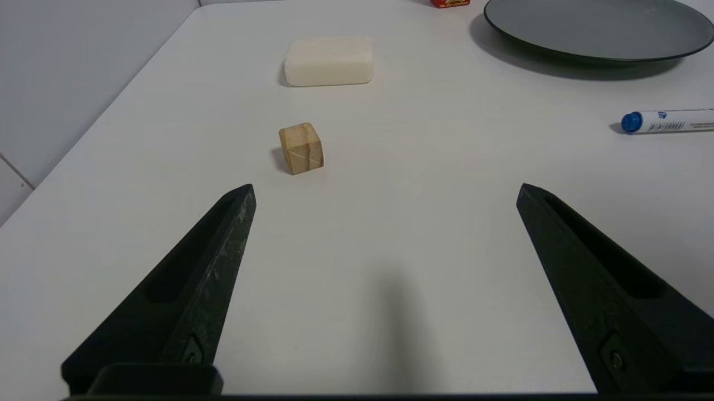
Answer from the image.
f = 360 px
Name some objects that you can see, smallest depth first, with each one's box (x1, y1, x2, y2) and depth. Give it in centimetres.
- wooden cube: [279, 123, 324, 175], 25.2 cm
- blue whiteboard marker: [621, 109, 714, 134], 27.3 cm
- white soap bar: [284, 36, 374, 86], 33.8 cm
- gray plate: [484, 0, 714, 62], 39.5 cm

